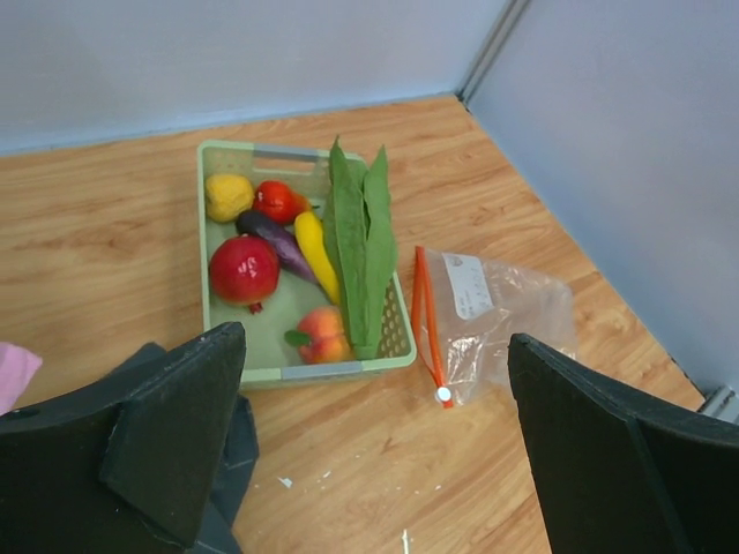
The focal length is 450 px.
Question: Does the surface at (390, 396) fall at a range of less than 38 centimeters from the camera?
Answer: No

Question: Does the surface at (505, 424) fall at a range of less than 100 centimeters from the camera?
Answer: Yes

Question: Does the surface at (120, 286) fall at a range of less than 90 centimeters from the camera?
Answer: Yes

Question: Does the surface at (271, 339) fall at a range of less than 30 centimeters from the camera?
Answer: No

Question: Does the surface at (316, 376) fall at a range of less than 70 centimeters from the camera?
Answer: Yes

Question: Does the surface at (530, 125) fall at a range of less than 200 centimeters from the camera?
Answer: Yes

